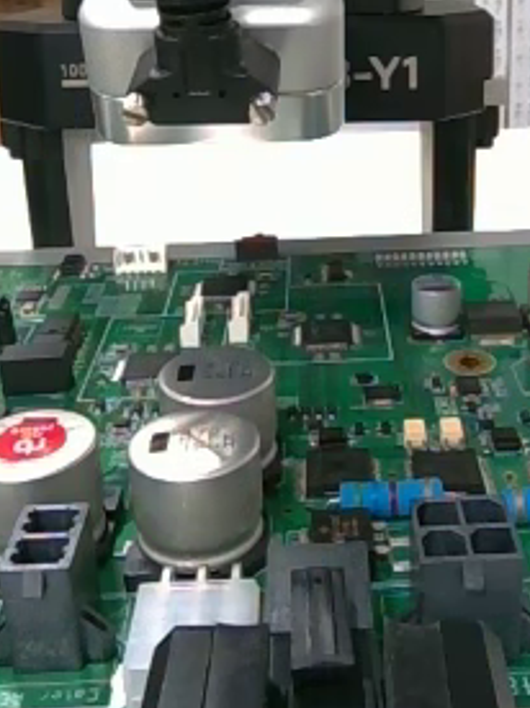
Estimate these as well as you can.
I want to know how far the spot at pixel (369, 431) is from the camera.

7in

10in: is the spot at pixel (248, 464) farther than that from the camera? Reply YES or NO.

NO

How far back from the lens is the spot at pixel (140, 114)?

6in

